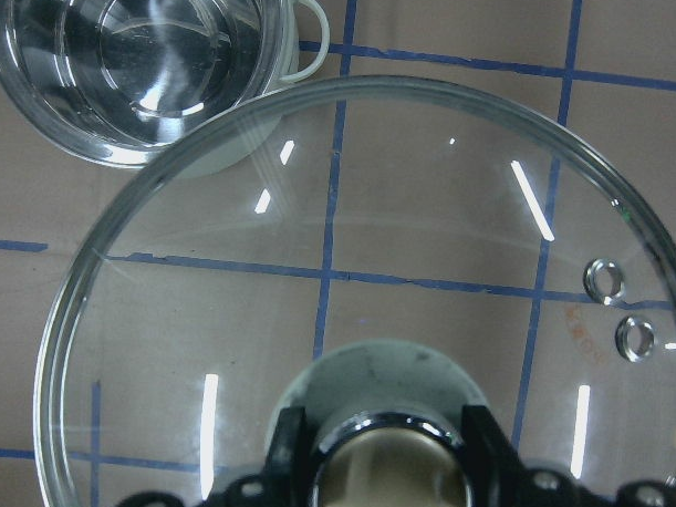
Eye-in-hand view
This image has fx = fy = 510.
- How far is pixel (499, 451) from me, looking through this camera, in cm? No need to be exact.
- About 13 centimetres from the camera.
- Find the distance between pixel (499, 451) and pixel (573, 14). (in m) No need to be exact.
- roughly 0.55 metres
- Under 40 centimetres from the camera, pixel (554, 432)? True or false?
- false
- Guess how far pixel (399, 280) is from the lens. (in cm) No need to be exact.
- The depth is 56 centimetres.
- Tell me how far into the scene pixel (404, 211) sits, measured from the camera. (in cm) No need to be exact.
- It's about 53 centimetres away.
